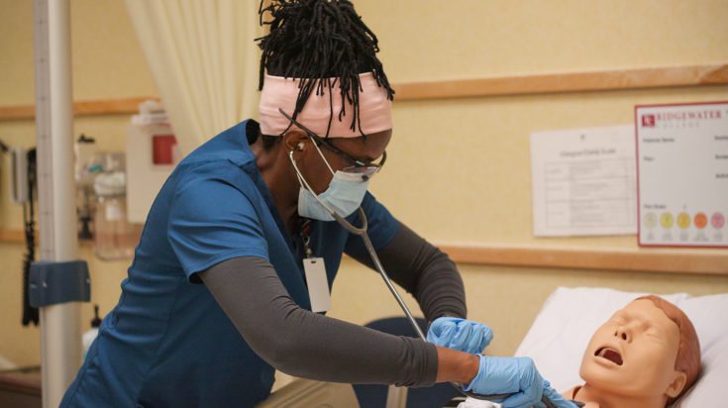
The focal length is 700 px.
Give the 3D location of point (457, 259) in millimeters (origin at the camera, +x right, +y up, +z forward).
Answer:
(307, -184, 2320)

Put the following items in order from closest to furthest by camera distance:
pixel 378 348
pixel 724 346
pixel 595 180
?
pixel 378 348 < pixel 724 346 < pixel 595 180

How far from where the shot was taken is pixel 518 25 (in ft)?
7.27

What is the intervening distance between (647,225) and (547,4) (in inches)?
29.0

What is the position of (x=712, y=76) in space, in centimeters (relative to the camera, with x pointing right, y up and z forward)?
(97, 36, 197)

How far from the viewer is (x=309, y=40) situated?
1.25m

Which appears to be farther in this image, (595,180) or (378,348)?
(595,180)

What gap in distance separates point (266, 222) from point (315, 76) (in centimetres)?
27

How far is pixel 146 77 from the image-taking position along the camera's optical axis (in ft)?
9.53

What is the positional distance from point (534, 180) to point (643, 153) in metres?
0.33

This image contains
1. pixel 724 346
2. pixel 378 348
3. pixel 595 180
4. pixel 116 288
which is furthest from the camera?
pixel 116 288

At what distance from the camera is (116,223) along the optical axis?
2883mm

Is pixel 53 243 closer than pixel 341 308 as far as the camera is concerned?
Yes

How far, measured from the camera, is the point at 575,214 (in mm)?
2172

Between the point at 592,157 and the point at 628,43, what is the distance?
1.16 ft

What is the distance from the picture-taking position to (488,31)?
7.43ft

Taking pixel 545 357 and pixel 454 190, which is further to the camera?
pixel 454 190

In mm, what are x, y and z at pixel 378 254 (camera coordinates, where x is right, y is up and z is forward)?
(35, -116, 1640)

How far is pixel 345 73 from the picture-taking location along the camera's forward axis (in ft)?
4.08

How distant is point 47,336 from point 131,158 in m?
1.20

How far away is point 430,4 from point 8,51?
2.06 m

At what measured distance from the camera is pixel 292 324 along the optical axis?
1.01 m

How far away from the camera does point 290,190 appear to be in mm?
1335
